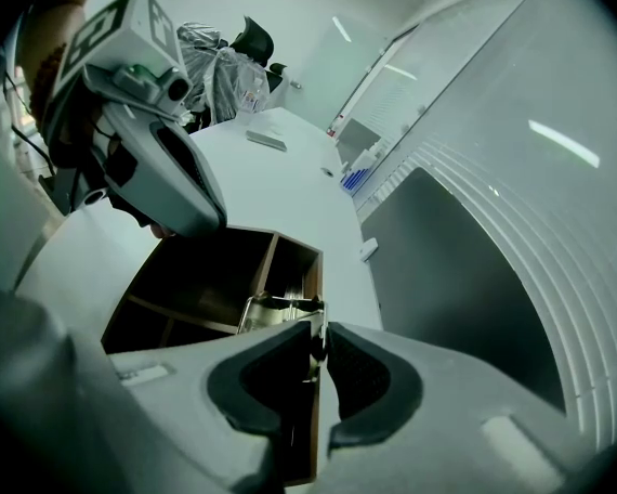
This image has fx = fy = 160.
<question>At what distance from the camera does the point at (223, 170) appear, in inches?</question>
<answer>14.0 inches</answer>
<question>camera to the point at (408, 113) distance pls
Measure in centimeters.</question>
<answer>43.8 centimeters</answer>
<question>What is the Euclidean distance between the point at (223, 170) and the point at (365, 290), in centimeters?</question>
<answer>44.1 centimeters</answer>
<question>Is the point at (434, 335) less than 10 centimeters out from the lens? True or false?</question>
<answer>false</answer>
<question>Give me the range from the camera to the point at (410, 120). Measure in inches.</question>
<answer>16.6 inches</answer>
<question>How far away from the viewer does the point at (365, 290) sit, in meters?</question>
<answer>0.345 meters</answer>
